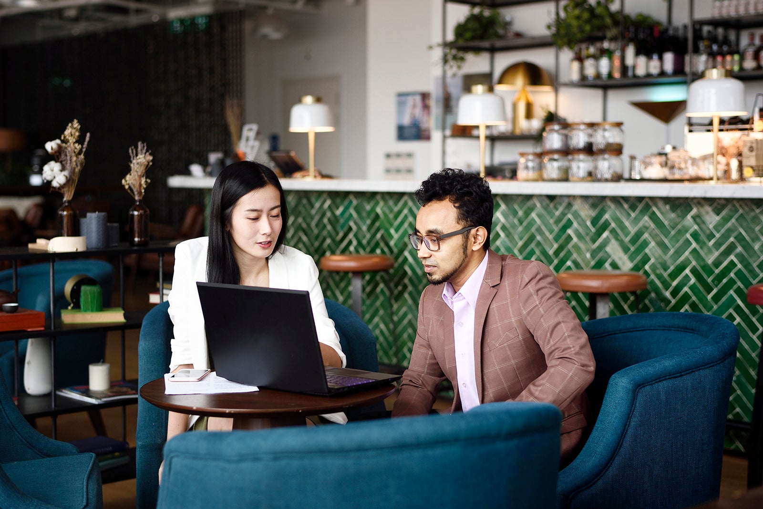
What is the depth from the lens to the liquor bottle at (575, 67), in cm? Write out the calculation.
Edges: (576, 47), (576, 82)
Real size parallel to the image plane ≈ 27.5 cm
Apparent size = 82 - 47 = 35 px
Focal length ≈ 860 px
Depth = focal length · real size / apparent size = 860 · 27.5 / 35 = 675.7 cm
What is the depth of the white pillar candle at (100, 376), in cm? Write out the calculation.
Edges: (99, 362), (99, 391)
Real size parallel to the image plane ≈ 11.4 cm
Apparent size = 391 - 362 = 29 px
Depth = focal length · real size / apparent size = 860 · 11.4 / 29 = 338.1 cm
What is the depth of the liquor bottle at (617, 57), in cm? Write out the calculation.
Edges: (616, 41), (616, 78)
Real size parallel to the image plane ≈ 28.1 cm
Apparent size = 78 - 41 = 37 px
Depth = focal length · real size / apparent size = 860 · 28.1 / 37 = 653.1 cm
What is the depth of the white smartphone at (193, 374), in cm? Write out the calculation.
Edges: (173, 374), (207, 374)
Real size parallel to the image plane ≈ 8.7 cm
Apparent size = 207 - 173 = 34 px
Depth = focal length · real size / apparent size = 860 · 8.7 / 34 = 220.1 cm
